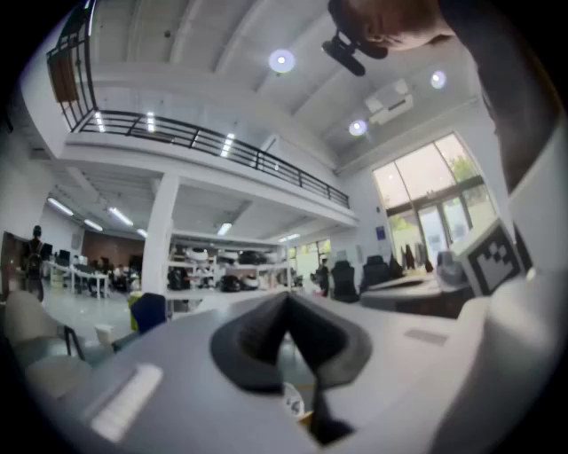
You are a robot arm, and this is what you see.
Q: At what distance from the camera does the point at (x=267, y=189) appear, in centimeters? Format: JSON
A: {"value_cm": 238.1}
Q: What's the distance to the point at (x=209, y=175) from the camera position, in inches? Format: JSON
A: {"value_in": 69.9}
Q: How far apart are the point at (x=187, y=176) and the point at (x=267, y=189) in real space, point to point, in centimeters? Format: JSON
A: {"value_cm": 132.5}
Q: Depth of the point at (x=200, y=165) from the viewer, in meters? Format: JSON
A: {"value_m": 1.696}
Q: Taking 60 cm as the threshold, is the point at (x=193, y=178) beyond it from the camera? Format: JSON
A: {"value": true}
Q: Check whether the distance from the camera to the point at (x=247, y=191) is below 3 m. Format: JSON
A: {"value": true}
